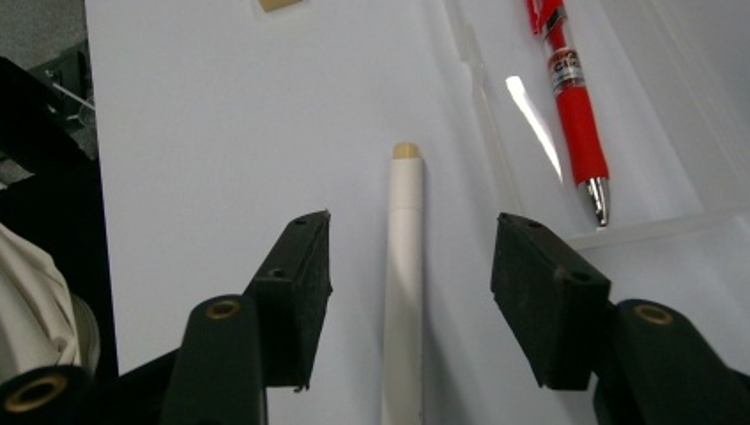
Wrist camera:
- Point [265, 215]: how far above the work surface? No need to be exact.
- 0 millimetres
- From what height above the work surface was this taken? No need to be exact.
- 141 millimetres
